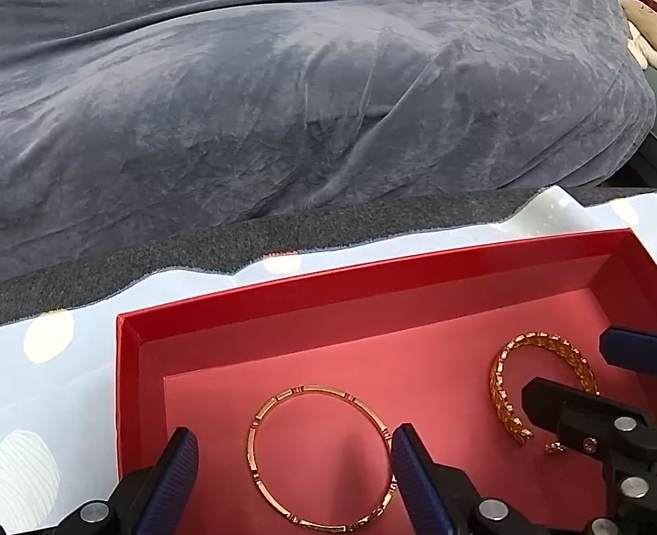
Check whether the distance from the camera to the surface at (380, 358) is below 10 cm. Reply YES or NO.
NO
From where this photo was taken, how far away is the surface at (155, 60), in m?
0.543 m from the camera.
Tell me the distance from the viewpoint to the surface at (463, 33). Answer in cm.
Somewhere near 66.4 cm.
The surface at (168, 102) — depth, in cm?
Roughly 51.9 cm from the viewpoint.
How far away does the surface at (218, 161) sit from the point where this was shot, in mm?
Somewhere near 593 mm.
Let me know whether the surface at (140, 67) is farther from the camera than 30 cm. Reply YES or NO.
YES
